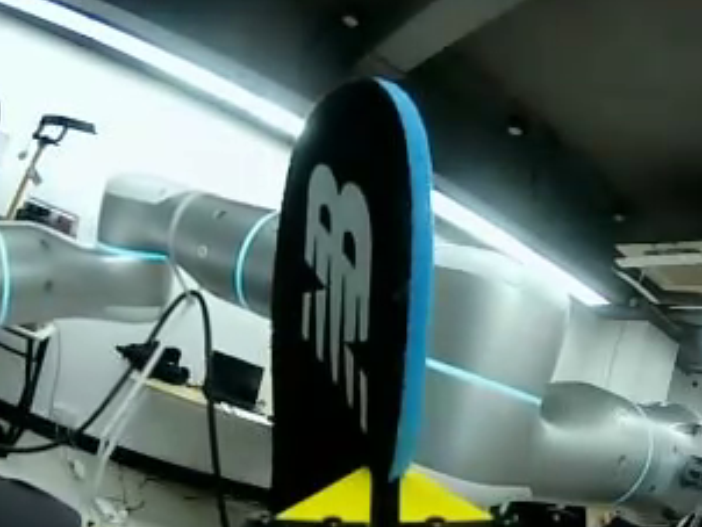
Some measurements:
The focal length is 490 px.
1. closer to camera: the surface at <521, 12> or the surface at <203, 47>? Format: JSON
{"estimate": "surface at <521, 12>"}
2. So how far away from us is the surface at <201, 68> in this picture? (in meters) Format: JSON
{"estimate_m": 2.8}
3. The surface at <196, 377> from the surface at <568, 493>, distance? (in meters) Format: JSON
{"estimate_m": 2.8}
4. Does the camera see the surface at <568, 493> from a shorter distance than the surface at <461, 29>? Format: JSON
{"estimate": true}
5. At what distance from the camera does the surface at <196, 377> appear? (in meters) Format: JSON
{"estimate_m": 2.9}
6. How far away does the surface at <317, 40> sit from the point where this was shot? (in meters) Format: JSON
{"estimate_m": 3.1}
7. Any idea how far the surface at <461, 29> is from the surface at <201, 68>? (in meters) Format: JSON
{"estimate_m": 1.6}
